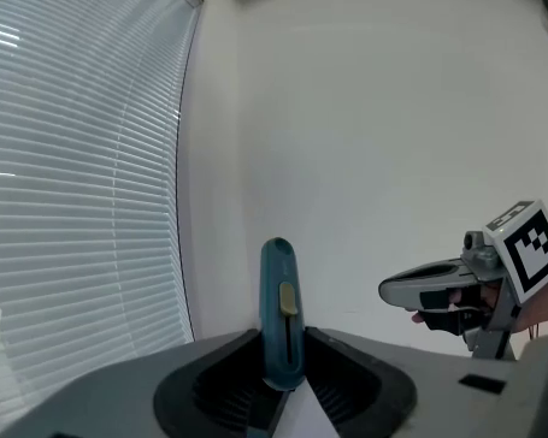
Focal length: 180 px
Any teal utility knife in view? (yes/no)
yes

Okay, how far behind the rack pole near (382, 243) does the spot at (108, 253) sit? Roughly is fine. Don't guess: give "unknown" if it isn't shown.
unknown

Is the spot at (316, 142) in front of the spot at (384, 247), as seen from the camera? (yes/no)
no

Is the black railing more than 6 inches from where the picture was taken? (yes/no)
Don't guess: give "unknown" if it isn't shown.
unknown

